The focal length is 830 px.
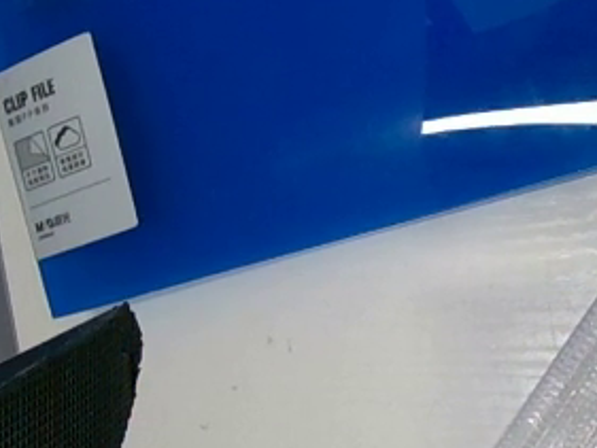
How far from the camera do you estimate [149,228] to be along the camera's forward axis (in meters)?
0.302

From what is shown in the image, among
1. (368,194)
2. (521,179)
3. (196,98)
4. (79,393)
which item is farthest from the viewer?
(196,98)

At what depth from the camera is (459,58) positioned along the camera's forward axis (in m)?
0.237

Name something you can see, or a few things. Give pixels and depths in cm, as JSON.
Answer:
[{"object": "white label", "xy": [62, 145], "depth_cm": 31.0}]

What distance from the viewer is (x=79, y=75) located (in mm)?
305

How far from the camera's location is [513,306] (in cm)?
24.0

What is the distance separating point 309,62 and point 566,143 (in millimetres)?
85

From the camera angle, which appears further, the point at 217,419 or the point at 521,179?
the point at 217,419

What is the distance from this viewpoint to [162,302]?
31.5cm

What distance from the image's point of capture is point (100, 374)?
0.137 meters

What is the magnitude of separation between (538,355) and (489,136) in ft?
0.215

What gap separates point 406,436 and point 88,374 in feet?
0.511

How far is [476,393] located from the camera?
25.0 centimetres

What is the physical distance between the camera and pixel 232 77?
0.278 metres

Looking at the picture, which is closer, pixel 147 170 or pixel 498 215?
pixel 498 215

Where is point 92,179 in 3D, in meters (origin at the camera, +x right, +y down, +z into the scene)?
(-0.072, -0.016, 0.305)

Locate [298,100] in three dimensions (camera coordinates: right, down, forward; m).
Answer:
(0.000, -0.039, 0.267)

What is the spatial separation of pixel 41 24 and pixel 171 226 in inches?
3.50
